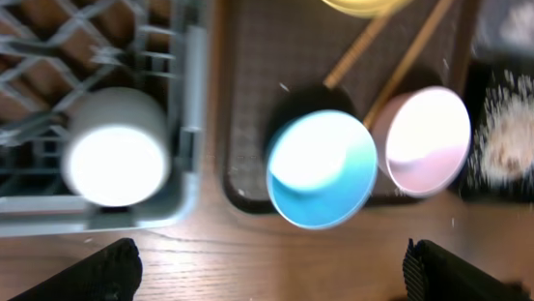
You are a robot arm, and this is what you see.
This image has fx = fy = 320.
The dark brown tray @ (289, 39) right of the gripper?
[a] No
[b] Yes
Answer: [b]
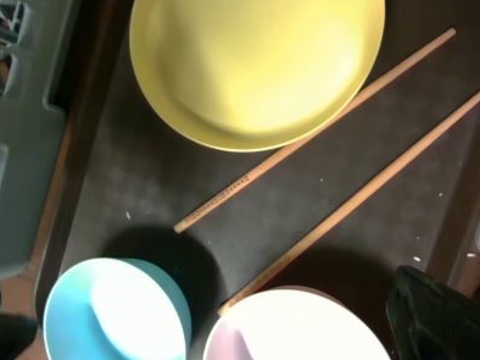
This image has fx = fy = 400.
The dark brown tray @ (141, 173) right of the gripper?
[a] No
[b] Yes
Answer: [a]
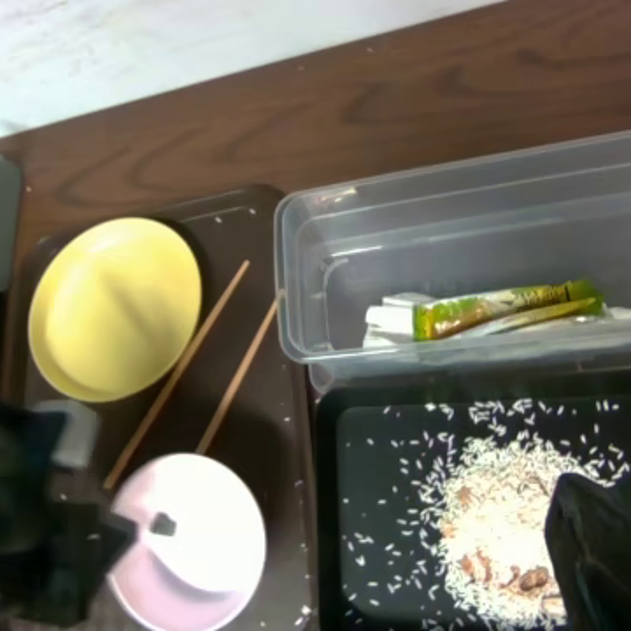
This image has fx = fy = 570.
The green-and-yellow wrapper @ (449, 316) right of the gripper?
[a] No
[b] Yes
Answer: [b]
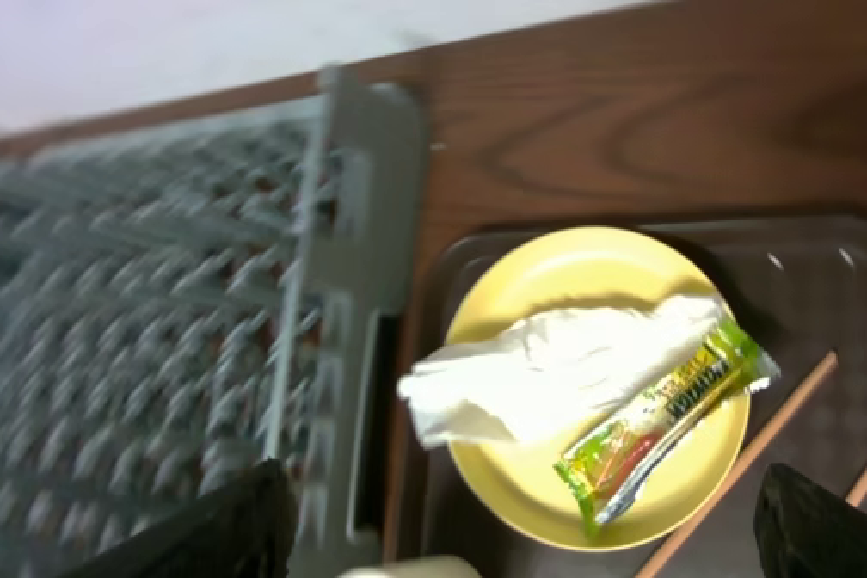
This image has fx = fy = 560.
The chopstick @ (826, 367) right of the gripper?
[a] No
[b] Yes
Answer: [b]
